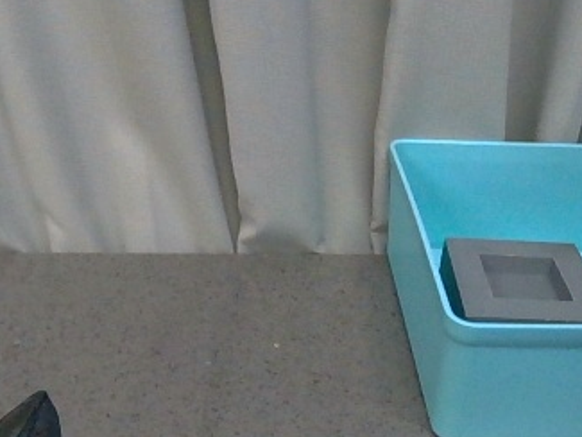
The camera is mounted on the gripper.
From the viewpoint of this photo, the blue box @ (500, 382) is 413 mm away.
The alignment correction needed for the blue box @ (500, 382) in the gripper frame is 117 mm to the right and 192 mm down.
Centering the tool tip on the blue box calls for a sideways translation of 117 mm to the right.
